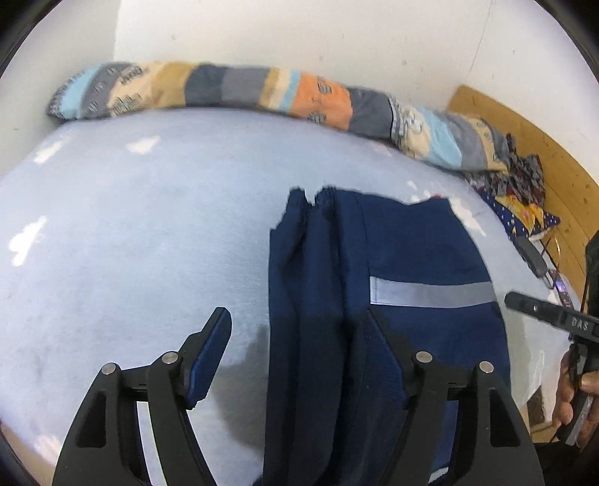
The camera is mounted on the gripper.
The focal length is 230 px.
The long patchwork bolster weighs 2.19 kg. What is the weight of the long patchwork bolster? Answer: 2.19 kg
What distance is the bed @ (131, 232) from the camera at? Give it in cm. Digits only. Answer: 21.6
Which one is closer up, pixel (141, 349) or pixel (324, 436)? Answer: pixel (324, 436)
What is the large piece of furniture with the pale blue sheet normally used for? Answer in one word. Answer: Sleeping
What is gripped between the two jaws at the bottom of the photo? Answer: Nothing, the jaws are open.
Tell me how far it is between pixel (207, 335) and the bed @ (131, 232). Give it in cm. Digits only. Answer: 20.9
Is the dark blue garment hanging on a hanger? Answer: No, it's lying flat.
